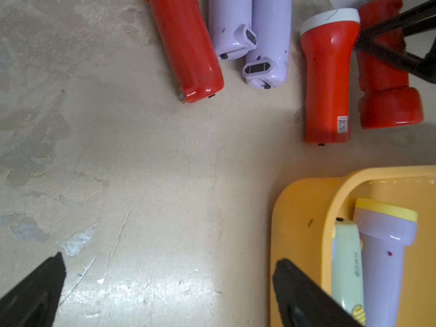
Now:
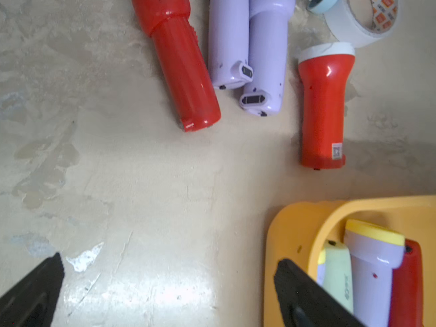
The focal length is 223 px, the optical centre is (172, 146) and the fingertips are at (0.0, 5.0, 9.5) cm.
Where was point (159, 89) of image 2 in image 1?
[157, 57]
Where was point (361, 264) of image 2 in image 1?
[373, 241]
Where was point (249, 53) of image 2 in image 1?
[253, 19]
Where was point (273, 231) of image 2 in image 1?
[278, 210]
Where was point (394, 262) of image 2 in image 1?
[406, 240]
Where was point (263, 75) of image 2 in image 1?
[267, 42]
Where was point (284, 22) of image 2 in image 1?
out of view
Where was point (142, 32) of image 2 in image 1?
out of view
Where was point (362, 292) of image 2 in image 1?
[373, 270]
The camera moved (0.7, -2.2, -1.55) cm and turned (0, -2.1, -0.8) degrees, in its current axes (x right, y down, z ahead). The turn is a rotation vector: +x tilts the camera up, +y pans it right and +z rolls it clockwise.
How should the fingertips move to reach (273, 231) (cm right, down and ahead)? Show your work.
Match in image 1: (278, 210)
Lens distortion: small
With the camera's turn undone = (278, 210) rotated by (0, 2.1, 0.8) degrees = (287, 213)
Shift in y = 213 - 231 = -18 px
Pixels from centre = 213 - 146 = 67 px
Depth = (focal length × move down - pixels from centre × move ahead) / shift = (223 × (-2.2) - 67 × (-1.55)) / (-18) = (-490.6 - (-103.85)) / (-18) = -386.75 / (-18) = 21.5 cm
Right of the camera ≈ 9.8 cm
Down from the camera ≈ 7.8 cm
From the fingertips = (right, down, depth) - fingertips = (9.8, 7.8, 21.5) - (0.0, 5.0, 9.5) = (9.8, 2.8, 12.0) cm
Would closing now pinch that exact spot? no
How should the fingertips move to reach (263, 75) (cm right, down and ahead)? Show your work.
Match in image 1: (267, 42)
Lens distortion: small
With the camera's turn undone = (267, 42) rotated by (0, 2.1, 0.8) degrees = (278, 42)
Shift in y = 42 - 75 = -33 px
Pixels from centre = 42 - 146 = -104 px
Depth = (focal length × move down - pixels from centre × move ahead) / shift = (223 × (-2.2) - (-104) × (-1.55)) / (-33) = (-490.6 - 161.2) / (-33) = -651.8 / (-33) = 19.8 cm
Right of the camera ≈ 8.1 cm
Down from the camera ≈ -5.9 cm
From the fingertips = (right, down, depth) - fingertips = (8.1, -5.9, 19.8) - (0.0, 5.0, 9.5) = (8.1, -10.9, 10.3) cm
Would closing now pinch that exact spot? no
